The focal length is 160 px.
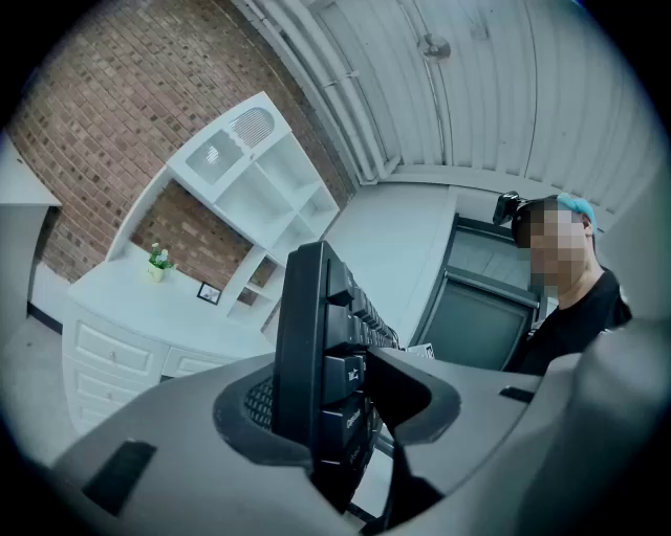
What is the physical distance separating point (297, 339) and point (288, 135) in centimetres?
115.6

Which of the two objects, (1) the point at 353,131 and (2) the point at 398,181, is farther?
(2) the point at 398,181

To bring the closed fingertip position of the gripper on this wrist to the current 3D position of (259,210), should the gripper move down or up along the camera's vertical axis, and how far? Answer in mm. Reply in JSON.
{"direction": "up", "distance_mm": 460}

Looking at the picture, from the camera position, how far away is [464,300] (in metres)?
1.00

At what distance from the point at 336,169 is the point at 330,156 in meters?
0.14

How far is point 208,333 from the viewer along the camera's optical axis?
2.145 feet

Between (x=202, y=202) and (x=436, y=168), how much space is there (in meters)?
2.03

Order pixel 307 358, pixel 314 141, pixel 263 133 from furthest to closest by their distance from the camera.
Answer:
1. pixel 314 141
2. pixel 263 133
3. pixel 307 358

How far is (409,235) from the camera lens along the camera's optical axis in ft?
4.08

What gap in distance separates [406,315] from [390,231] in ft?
2.49

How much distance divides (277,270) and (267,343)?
1.841 feet

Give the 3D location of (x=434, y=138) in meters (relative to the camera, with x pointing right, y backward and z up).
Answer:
(0.961, -1.122, 1.246)

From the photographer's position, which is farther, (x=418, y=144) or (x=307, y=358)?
(x=418, y=144)

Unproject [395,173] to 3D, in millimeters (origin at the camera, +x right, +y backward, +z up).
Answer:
(676, -1544, 1050)

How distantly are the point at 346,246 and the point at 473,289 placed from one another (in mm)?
1160

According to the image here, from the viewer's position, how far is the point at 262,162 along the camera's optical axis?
0.94 m

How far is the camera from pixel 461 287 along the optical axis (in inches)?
41.48

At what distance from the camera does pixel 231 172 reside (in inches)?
24.93

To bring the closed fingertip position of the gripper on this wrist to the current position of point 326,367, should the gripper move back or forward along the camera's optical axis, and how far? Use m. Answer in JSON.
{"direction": "back", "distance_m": 0.038}

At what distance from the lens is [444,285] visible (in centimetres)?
111.3

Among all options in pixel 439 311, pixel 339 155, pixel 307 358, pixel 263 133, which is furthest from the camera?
pixel 339 155

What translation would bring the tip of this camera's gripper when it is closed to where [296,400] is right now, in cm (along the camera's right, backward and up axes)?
(-2.6, 4.9, -1.0)

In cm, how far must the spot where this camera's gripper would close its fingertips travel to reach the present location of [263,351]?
103.9

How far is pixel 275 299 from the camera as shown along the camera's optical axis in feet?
3.54

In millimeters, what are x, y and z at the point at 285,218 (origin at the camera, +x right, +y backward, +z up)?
(-325, -999, 327)

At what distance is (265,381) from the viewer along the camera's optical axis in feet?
0.22

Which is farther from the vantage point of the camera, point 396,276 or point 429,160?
point 429,160
